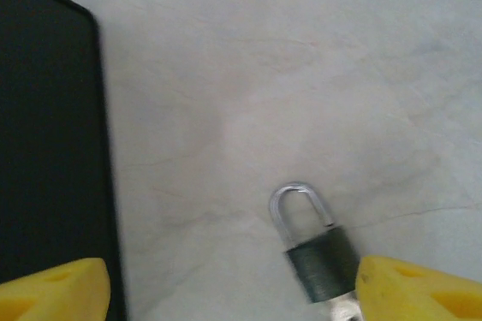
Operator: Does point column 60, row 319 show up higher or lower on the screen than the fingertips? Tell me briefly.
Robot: Point column 60, row 319 is lower in the photo.
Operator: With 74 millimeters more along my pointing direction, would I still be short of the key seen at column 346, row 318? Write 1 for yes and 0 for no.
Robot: 0
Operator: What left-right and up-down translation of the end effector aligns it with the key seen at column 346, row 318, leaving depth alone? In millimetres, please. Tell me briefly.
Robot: Shift it 59 millimeters right and 79 millimeters down.
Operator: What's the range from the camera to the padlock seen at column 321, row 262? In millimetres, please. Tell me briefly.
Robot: I'd estimate 161 millimeters.
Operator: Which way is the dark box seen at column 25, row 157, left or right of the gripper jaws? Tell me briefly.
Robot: Left, no doubt.
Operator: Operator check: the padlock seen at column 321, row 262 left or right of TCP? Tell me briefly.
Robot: Easy: right.
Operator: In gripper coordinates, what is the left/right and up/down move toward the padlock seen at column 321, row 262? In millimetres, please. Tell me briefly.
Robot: Move the gripper 44 millimeters right and 48 millimeters down.
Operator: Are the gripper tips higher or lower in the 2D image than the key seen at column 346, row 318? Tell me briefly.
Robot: The gripper tips are higher in the 2D image.
